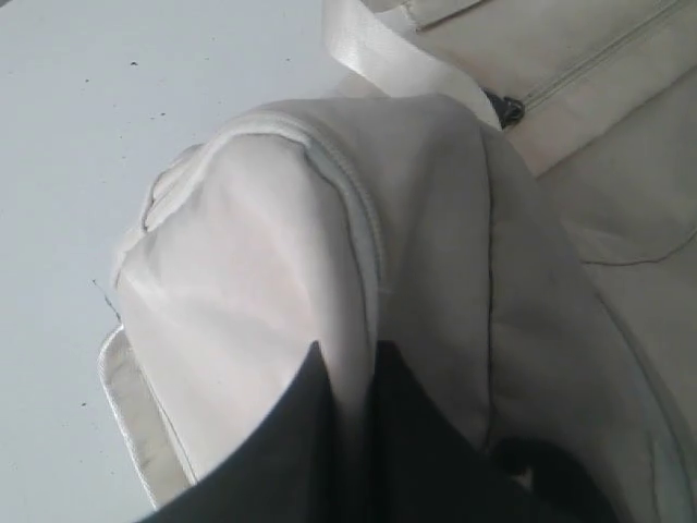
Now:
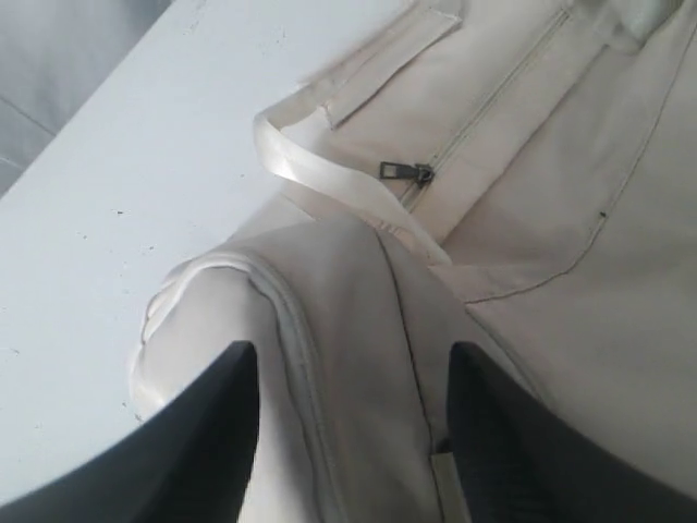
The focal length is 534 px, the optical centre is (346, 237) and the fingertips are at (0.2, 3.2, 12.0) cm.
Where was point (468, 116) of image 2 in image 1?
[581, 58]
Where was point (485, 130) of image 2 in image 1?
[596, 79]
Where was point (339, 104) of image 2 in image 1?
[426, 6]
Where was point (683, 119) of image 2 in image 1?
out of view
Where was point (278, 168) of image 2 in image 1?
[342, 54]
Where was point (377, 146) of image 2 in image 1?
[465, 65]
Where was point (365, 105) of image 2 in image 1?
[461, 14]
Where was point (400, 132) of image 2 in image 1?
[496, 56]
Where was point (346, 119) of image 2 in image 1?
[437, 23]
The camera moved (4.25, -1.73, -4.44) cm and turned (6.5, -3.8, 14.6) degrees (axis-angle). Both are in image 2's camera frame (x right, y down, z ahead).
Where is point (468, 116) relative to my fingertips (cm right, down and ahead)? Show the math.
Same point in image 1: (581, 58)
Lens distortion: small
With the camera's turn undone = (581, 58) rotated by (-6.5, 3.8, -14.6) degrees = (569, 62)
Disparity in x = 569 - 468 = 101 px
Pixels from centre = 569 - 346 = 223 px
Depth = (focal length * move right - pixels from centre * move ahead) / disparity = (534 * 4.25 - 223 * (-4.44)) / 101 = (2269.5 - (-990.12)) / 101 = 3259.62 / 101 = 32.3 cm
Right of the camera = (x - centre x) * depth / focal length = (468 - 346) * 32.3 / 534 = 7.4 cm
Down from the camera = (y - centre y) * depth / focal length = (116 - 237) * 32.3 / 534 = -7.3 cm
Offset = (right, down, depth) - fingertips = (7.4, -7.3, 32.3) - (0.2, 3.2, 12.0) = (7.2, -10.5, 20.3) cm
Would the fingertips close on that exact spot? no
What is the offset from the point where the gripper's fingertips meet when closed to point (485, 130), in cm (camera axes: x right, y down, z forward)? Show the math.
Same point in image 1: (596, 79)
Lens distortion: small
With the camera's turn undone = (596, 79) rotated by (-6.5, 3.8, -14.6) degrees = (590, 77)
Disparity in x = 590 - 485 = 105 px
Pixels from centre = 590 - 346 = 244 px
Depth = (focal length * move right - pixels from centre * move ahead) / disparity = (534 * 4.25 - 244 * (-4.44)) / 105 = (2269.5 - (-1083.36)) / 105 = 3352.86 / 105 = 31.9 cm
Right of the camera = (x - centre x) * depth / focal length = (485 - 346) * 31.9 / 534 = 8.3 cm
Down from the camera = (y - centre y) * depth / focal length = (130 - 237) * 31.9 / 534 = -6.4 cm
Offset = (right, down, depth) - fingertips = (8.3, -6.4, 31.9) - (0.2, 3.2, 12.0) = (8.1, -9.6, 19.9) cm
Would the fingertips close on that exact spot? no
